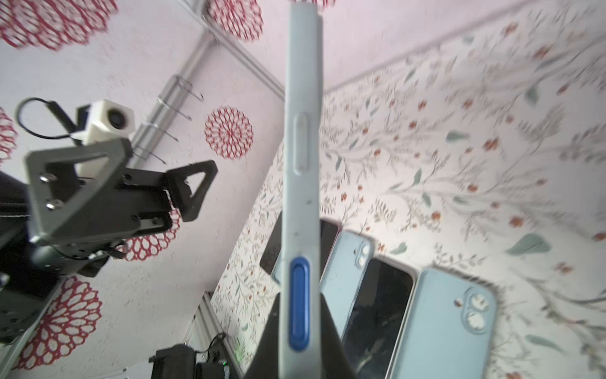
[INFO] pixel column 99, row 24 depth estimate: 54.3 centimetres.
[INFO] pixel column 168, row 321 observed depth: 66.3 centimetres.
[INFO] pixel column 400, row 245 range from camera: 30.7 centimetres.
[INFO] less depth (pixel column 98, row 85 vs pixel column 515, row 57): Pixel column 515, row 57.
